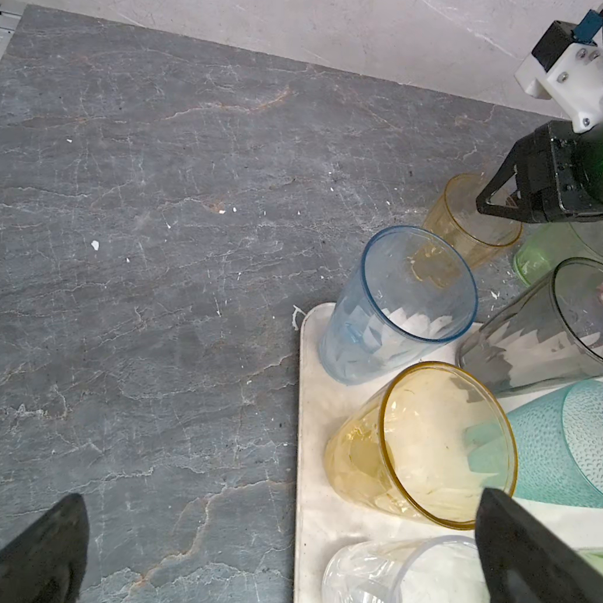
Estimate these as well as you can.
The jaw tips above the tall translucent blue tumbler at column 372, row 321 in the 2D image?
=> No.
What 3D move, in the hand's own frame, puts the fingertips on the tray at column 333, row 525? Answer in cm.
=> 4.2 cm right, 20.8 cm down and 14.2 cm forward.
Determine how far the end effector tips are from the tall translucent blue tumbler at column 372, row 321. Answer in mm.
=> 174 mm.
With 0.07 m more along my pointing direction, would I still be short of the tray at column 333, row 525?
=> Yes.
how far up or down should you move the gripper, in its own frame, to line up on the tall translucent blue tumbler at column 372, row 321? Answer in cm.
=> 4.1 cm down.
